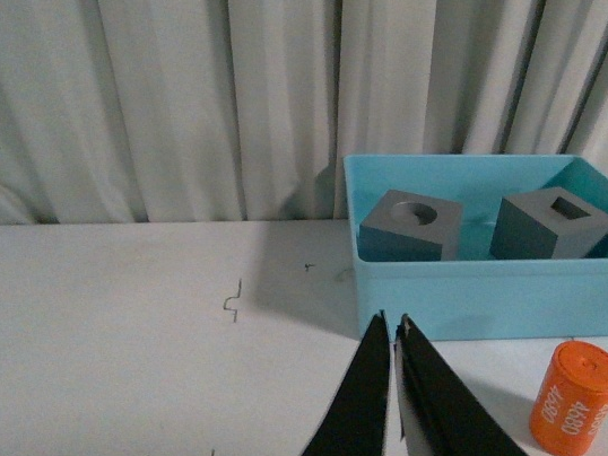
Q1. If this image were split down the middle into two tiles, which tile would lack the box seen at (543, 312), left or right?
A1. Left.

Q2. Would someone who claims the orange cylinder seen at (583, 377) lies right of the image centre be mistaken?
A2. No.

